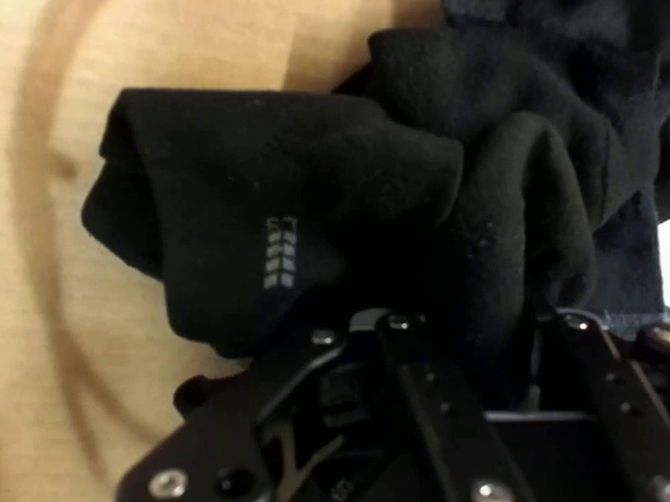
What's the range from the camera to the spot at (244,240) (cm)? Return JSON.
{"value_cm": 12.7}
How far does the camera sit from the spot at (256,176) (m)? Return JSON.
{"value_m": 0.124}
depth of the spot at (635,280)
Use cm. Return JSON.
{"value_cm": 16.0}
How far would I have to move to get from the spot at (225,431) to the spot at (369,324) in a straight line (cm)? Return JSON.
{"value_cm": 5.3}
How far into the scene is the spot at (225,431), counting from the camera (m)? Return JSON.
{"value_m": 0.092}
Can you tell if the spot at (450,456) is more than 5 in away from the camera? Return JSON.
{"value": false}
